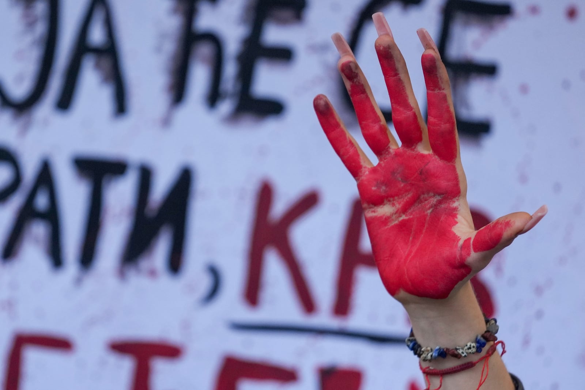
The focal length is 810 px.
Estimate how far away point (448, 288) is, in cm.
53.5
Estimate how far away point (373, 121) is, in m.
0.57
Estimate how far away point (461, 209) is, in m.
0.55
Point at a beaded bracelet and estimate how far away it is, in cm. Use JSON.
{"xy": [456, 350], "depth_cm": 56.1}
